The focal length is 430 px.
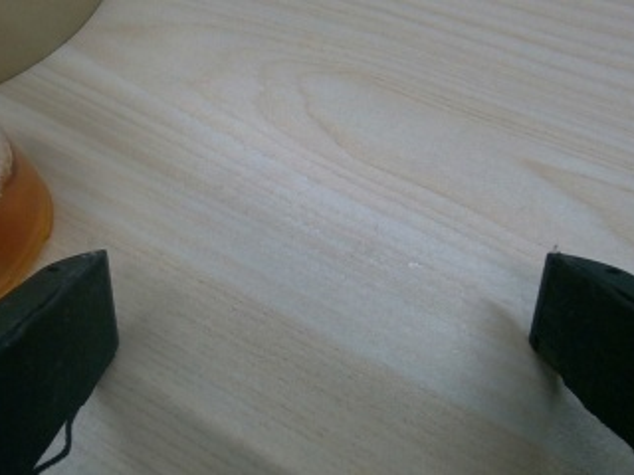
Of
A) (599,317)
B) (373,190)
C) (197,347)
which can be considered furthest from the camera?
(373,190)

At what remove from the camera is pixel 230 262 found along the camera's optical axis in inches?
4.12

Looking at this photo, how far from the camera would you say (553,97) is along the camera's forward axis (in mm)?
136

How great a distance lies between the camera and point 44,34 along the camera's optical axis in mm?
129

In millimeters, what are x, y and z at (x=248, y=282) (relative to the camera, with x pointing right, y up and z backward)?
(-17, -11, -103)

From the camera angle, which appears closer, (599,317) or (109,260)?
(599,317)

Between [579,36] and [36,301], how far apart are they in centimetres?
17.4

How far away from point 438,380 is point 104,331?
0.227 feet

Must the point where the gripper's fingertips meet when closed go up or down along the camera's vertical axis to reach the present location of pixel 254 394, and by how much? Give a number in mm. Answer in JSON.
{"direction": "down", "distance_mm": 27}

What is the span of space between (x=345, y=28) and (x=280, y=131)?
50 mm

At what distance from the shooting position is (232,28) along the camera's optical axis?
143 mm

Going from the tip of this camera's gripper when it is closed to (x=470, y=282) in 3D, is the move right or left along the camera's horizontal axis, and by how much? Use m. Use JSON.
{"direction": "right", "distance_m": 0.037}

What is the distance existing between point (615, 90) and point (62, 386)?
165mm

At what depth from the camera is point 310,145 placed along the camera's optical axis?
0.401 feet

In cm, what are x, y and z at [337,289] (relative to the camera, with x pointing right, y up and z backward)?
(0.5, -1.2, -10.3)

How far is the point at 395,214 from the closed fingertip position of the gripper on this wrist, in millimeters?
24

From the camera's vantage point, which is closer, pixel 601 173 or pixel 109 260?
pixel 109 260

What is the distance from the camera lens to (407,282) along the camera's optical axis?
0.345 feet

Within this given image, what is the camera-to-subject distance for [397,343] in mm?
98

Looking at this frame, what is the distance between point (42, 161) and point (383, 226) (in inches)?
3.76

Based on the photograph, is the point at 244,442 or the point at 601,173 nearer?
the point at 244,442

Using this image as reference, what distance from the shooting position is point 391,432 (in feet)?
0.29

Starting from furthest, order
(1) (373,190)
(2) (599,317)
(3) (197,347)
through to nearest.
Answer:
(1) (373,190) > (3) (197,347) > (2) (599,317)

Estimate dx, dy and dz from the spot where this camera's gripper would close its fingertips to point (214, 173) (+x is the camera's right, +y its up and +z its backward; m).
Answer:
(-0.028, 0.024, -0.003)

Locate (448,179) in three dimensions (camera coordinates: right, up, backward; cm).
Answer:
(3.5, 1.6, -12.0)

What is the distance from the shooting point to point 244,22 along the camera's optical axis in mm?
144

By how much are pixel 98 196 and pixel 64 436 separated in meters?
0.06
